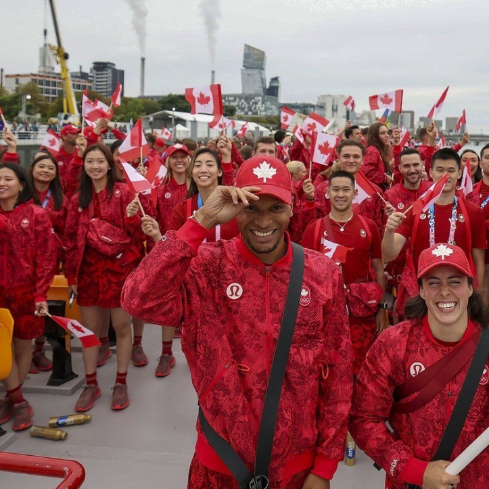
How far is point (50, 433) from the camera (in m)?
3.939
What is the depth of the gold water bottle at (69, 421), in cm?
409.8
